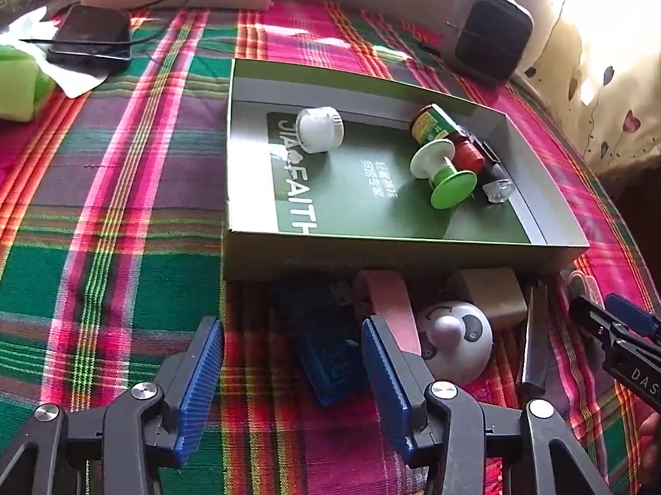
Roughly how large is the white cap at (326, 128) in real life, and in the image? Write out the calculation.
Real size ~ 2.7 cm
Edges: (296, 132), (343, 127)
Apparent size = sqrt((343 - 296)**2 + (132 - 127)**2) = 47 px
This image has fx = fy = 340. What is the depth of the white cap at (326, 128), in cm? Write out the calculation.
Depth = focal length * real size / apparent size = 340 * 2.7 / 47 = 19.5 cm
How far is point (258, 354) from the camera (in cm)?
13.2
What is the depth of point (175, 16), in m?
0.320
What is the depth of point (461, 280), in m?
0.153
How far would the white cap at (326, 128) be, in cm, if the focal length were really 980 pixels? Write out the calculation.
Depth = focal length * real size / apparent size = 980 * 2.7 / 47 = 56.3 cm
